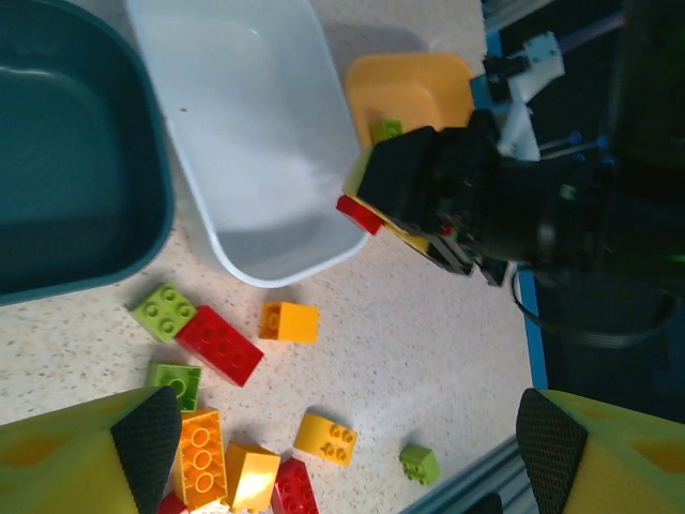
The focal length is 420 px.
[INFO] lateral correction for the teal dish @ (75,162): left
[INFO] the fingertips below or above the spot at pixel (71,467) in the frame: above
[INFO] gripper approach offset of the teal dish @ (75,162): 8in
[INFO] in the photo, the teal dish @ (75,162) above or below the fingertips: above
